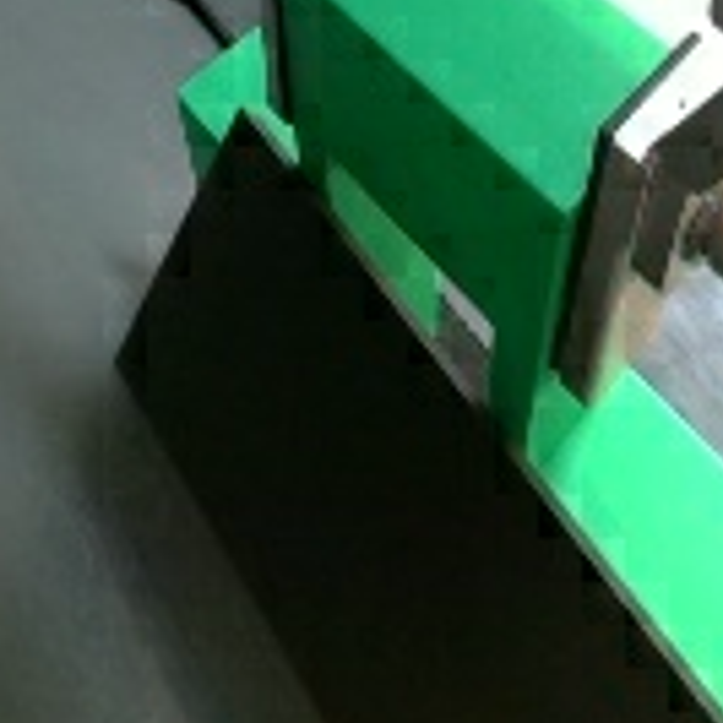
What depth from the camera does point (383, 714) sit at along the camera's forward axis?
142 millimetres

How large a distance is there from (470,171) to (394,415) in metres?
0.036

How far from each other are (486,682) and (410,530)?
0.022 metres

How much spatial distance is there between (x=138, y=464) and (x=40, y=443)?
21 millimetres

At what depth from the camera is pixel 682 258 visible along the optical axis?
106 mm

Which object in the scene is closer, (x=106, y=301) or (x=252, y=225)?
(x=252, y=225)

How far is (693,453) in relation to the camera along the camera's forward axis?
0.159 metres

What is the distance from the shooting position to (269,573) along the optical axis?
15.6 centimetres

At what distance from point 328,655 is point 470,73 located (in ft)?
0.252

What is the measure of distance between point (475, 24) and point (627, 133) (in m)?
0.035

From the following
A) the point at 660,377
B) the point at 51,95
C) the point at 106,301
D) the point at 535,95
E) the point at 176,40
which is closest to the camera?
the point at 535,95

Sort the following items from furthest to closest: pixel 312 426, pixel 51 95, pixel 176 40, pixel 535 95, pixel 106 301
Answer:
pixel 176 40, pixel 51 95, pixel 106 301, pixel 312 426, pixel 535 95

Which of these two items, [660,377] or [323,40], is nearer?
[323,40]

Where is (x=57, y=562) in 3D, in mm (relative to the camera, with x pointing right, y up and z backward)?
(-46, -23, -129)

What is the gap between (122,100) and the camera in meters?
0.302

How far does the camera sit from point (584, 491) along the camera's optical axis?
0.157m

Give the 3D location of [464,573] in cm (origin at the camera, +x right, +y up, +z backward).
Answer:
(1.7, -2.6, -13.6)

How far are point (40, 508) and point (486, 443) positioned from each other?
7.1cm

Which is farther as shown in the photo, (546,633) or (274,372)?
(274,372)

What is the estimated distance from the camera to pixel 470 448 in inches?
5.39

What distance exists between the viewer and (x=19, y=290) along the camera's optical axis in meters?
0.174

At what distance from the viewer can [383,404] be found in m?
0.146

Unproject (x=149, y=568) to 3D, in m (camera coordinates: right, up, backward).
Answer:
(-0.035, -0.026, -0.143)
